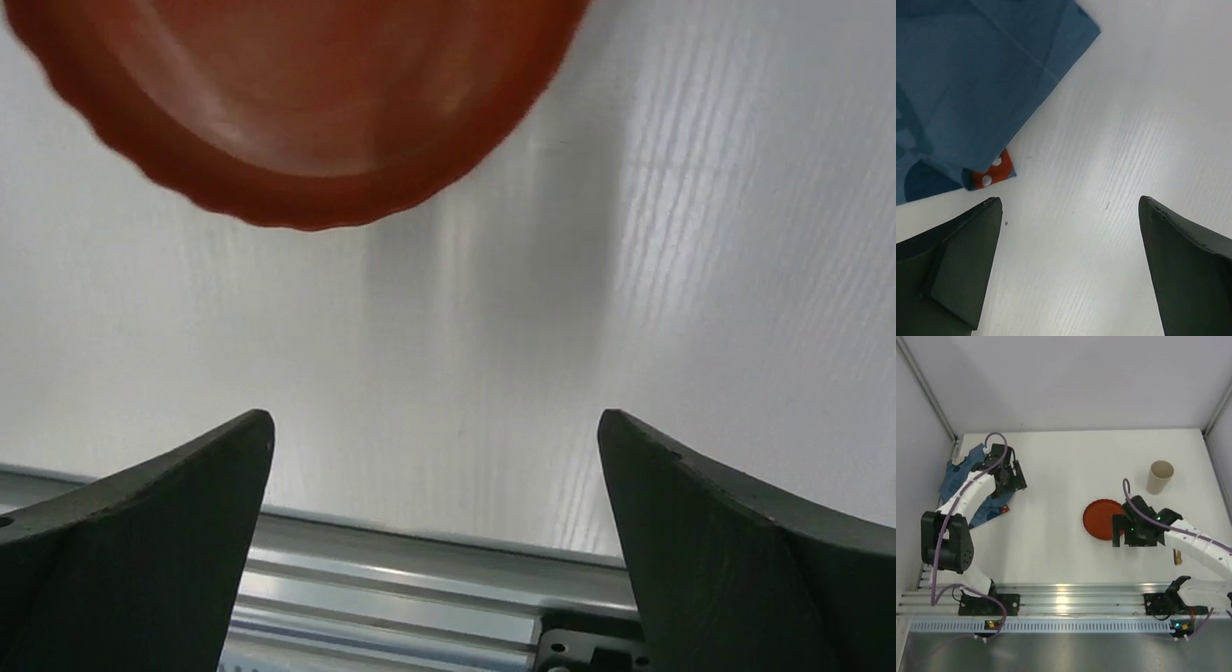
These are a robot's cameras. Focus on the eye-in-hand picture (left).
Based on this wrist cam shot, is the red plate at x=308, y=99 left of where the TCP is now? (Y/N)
Y
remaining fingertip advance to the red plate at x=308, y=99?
0.087 m or so.
